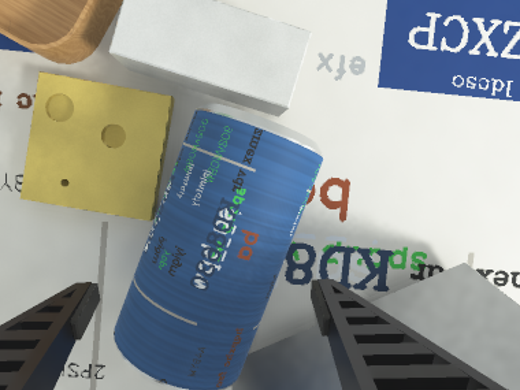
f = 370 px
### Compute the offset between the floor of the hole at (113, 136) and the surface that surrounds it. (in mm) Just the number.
5

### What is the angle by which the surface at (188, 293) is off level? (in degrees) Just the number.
10

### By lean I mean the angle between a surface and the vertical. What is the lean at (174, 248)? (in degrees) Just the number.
57

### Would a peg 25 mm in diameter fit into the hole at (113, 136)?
No

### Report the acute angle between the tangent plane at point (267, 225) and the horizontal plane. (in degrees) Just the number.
27

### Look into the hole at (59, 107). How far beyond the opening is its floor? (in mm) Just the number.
3

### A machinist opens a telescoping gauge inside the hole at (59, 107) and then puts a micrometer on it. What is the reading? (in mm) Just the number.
15

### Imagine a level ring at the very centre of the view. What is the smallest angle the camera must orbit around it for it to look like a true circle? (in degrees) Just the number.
7

